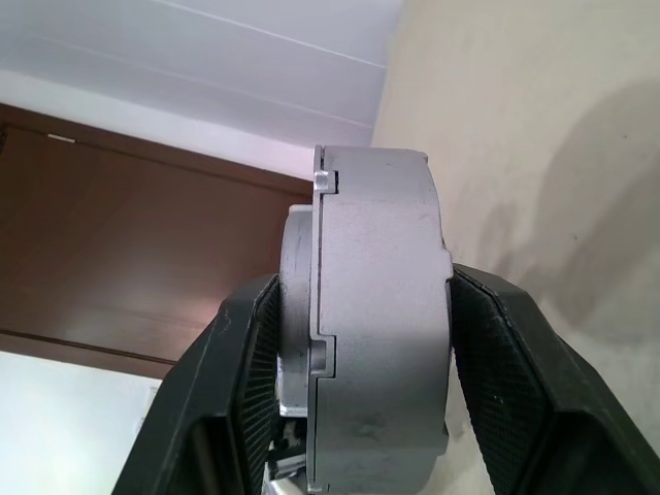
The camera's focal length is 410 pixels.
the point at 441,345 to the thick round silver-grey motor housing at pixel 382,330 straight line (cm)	1.2
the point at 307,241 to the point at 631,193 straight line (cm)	14.3
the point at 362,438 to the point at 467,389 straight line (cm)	2.5
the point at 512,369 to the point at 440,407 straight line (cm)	2.3
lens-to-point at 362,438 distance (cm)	8.6
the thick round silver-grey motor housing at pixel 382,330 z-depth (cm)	8.2
